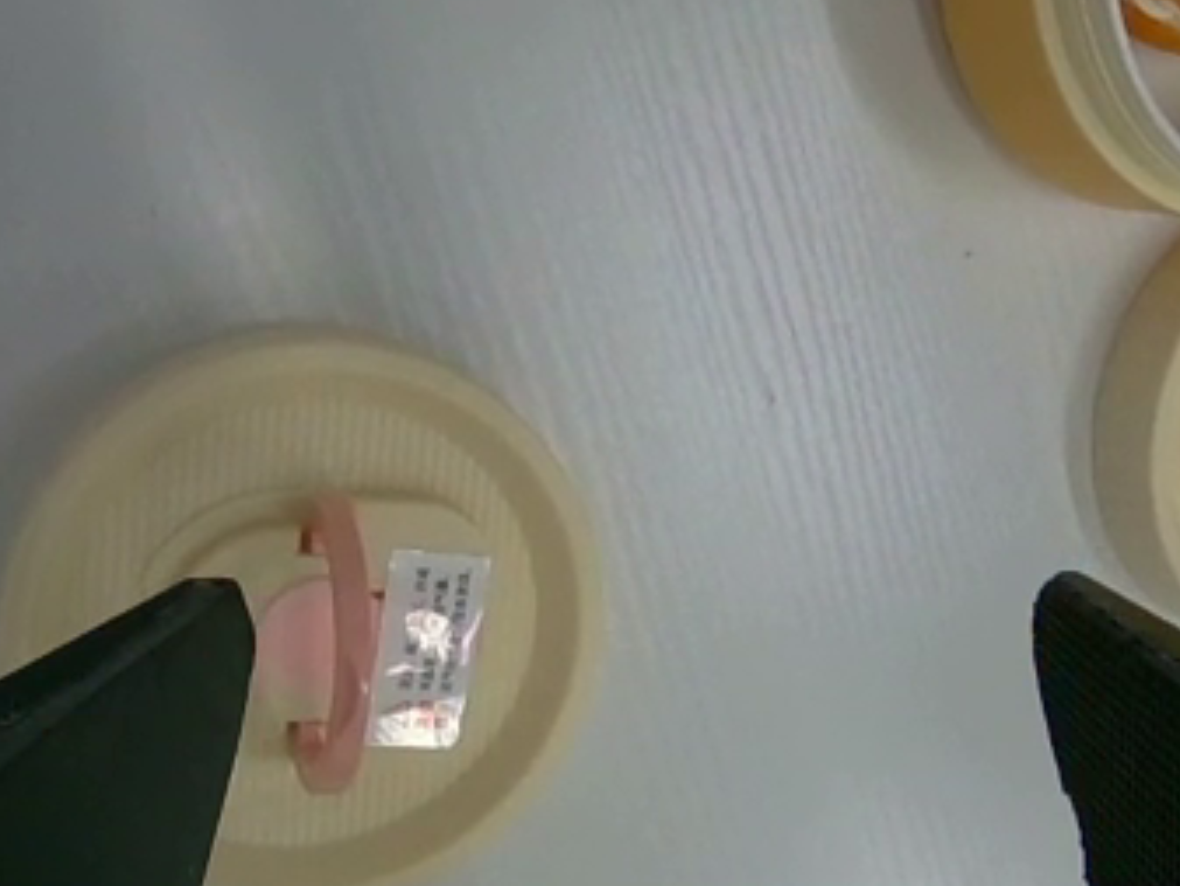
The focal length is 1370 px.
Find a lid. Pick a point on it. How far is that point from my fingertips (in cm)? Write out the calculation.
Where the fingertips would meet: pixel (629, 613), depth ≈ 14.9 cm
Lid: pixel (278, 460), depth ≈ 25.3 cm
Ahead = object depth - fingertip depth = 25.3 - 14.9 = 10.4 cm
Right of the fingertips ≈ -6.4 cm
Down from the fingertips ≈ -1.5 cm
Distance = √(ahead² + right² + down²) = √(10.4² + (-6.4)² + (-1.5)²) = 12.3 cm
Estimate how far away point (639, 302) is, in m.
0.286
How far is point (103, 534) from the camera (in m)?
0.244
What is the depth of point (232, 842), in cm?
26.4
